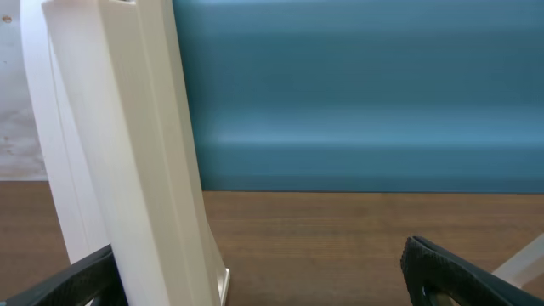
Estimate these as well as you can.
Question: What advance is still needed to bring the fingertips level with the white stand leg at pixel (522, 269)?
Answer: about 8.6 cm

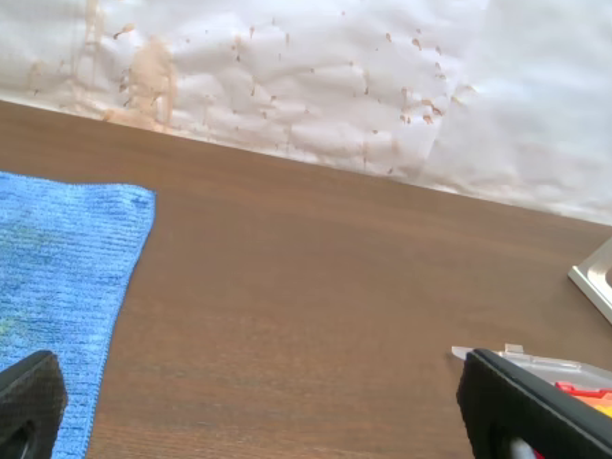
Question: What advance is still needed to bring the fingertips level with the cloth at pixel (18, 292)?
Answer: about 17.3 cm

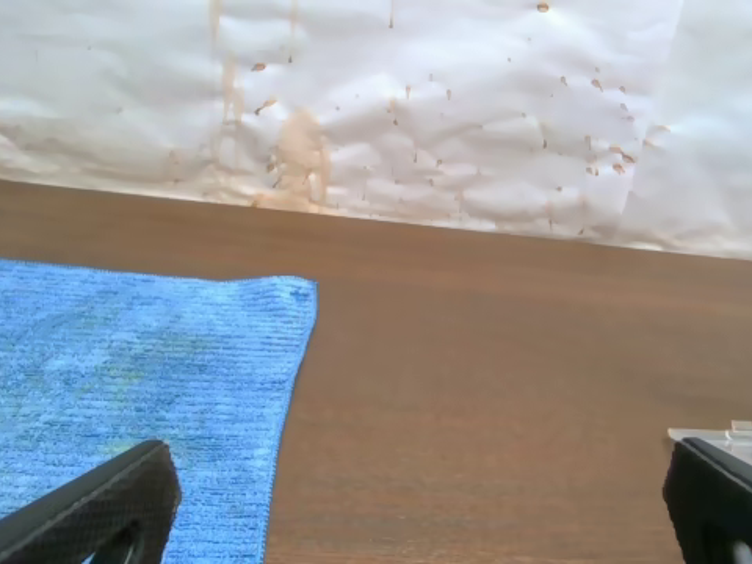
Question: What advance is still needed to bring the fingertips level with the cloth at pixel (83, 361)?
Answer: about 20.4 cm

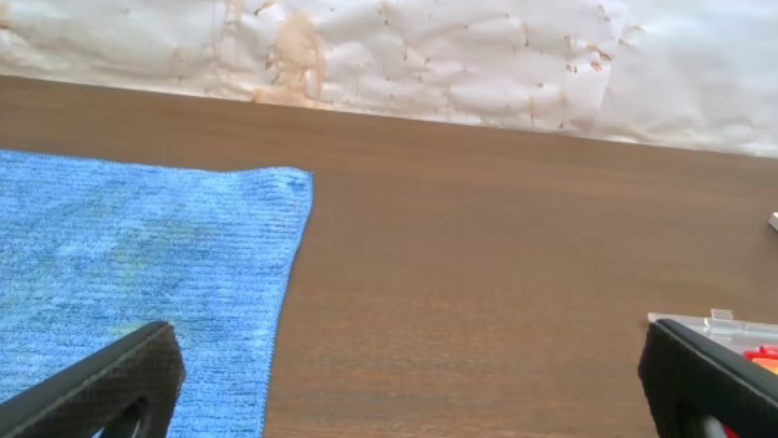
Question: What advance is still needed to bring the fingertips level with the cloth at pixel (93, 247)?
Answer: about 20.4 cm

